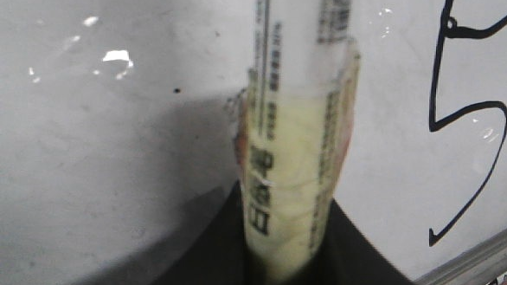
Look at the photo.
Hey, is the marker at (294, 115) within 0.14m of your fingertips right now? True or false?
True
